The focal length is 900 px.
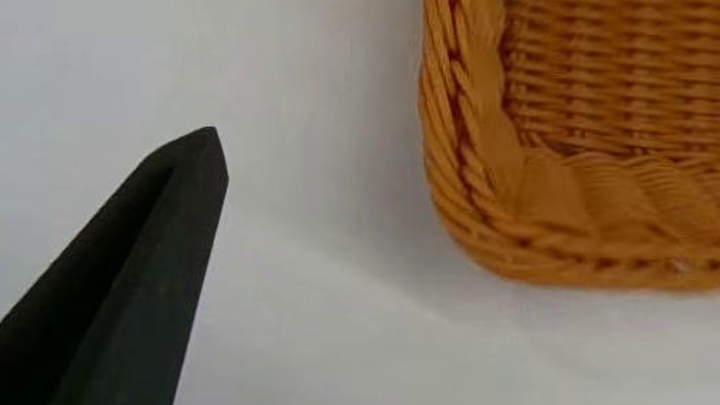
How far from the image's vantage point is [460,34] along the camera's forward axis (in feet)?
0.796

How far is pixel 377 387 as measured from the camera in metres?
0.317

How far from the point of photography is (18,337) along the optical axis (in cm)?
8.8

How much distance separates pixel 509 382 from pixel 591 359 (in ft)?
0.105

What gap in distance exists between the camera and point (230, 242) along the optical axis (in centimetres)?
31.5

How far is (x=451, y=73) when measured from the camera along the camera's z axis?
242 millimetres

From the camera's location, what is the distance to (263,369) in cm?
31.4

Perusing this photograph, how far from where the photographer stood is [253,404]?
314mm

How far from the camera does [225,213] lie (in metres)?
0.316

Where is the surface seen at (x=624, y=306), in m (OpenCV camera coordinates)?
(0.099, 0.039, 0.324)

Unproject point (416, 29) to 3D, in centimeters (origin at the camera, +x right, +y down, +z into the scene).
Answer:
(2.1, -6.2, 32.4)

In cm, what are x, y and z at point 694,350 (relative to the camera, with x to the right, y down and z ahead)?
(12.7, 5.6, 32.5)

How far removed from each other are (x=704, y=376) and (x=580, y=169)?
0.094 m

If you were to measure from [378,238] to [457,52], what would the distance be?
0.310ft

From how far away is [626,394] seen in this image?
1.058 ft

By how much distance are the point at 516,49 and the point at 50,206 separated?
16.6 centimetres

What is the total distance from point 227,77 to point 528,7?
109mm

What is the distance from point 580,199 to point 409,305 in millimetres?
71
